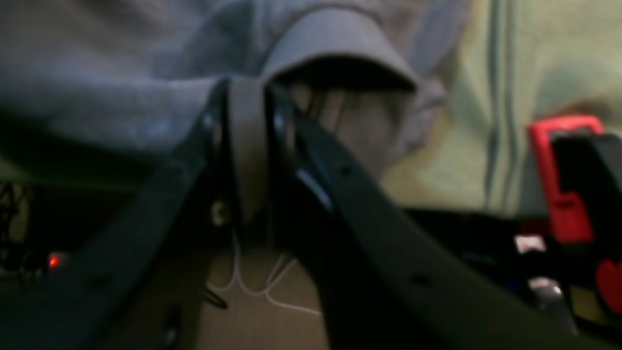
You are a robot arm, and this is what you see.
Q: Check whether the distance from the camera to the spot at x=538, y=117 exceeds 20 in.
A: nope
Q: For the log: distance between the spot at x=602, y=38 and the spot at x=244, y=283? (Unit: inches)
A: 31.6 in
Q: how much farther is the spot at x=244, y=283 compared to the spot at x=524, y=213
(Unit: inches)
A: 27.2 in
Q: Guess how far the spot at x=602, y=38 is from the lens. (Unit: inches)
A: 8.3 in
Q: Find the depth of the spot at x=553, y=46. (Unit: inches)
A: 8.2 in
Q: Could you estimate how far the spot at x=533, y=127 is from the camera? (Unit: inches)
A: 8.0 in
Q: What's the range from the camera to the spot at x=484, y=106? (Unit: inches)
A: 8.0 in
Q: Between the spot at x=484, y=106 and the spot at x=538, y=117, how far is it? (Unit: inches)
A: 1.0 in
